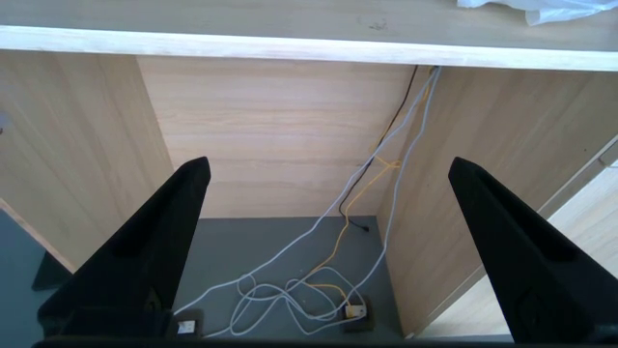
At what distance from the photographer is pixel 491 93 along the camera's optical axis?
68.7 centimetres

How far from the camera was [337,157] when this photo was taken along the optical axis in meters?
1.148

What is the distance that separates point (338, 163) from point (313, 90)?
323mm

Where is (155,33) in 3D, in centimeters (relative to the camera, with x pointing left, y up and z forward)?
(9.3, 9.0, 19.4)

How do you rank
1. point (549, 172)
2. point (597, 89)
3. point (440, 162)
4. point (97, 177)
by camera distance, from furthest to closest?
point (440, 162)
point (97, 177)
point (549, 172)
point (597, 89)

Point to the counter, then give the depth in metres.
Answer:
[290,40], 0.203 metres

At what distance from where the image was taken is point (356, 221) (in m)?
1.401

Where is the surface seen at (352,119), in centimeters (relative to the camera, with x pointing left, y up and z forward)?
(-14.2, 19.8, 102.9)

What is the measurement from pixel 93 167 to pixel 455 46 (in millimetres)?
706

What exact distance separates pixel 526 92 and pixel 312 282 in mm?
928

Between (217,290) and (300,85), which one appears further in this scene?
(217,290)

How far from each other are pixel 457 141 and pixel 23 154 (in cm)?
87.7

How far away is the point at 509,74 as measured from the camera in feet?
2.094

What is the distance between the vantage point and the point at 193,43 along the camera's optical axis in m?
0.199

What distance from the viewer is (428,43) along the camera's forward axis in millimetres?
214

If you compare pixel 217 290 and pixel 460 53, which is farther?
pixel 217 290

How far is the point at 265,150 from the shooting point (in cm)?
110.5

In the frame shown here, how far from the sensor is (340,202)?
1348 millimetres
